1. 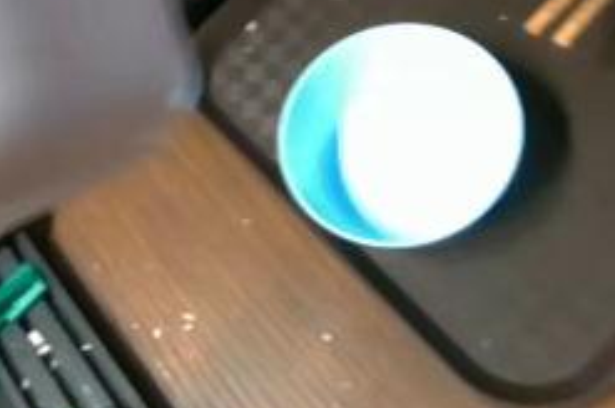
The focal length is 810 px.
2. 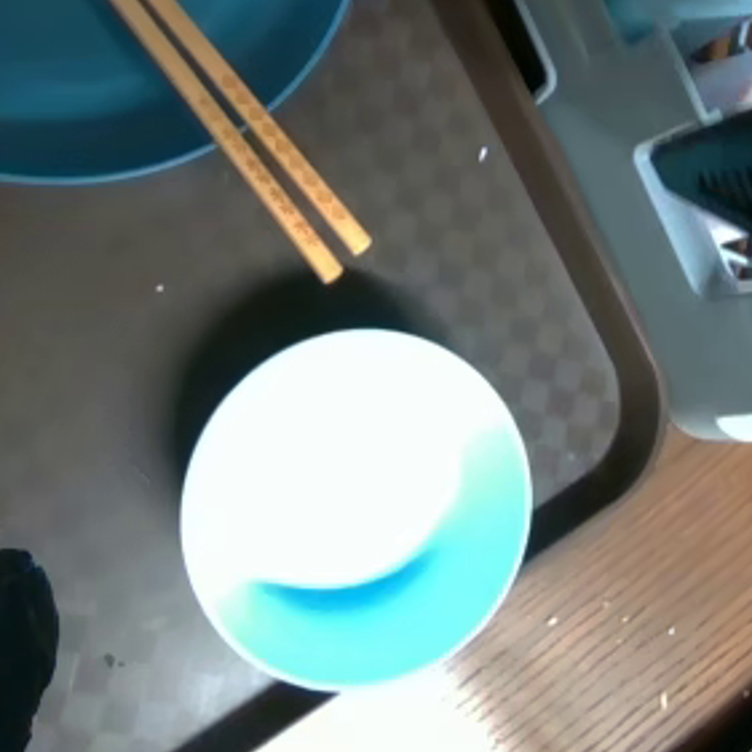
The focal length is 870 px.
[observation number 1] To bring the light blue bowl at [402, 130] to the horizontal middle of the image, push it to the left.
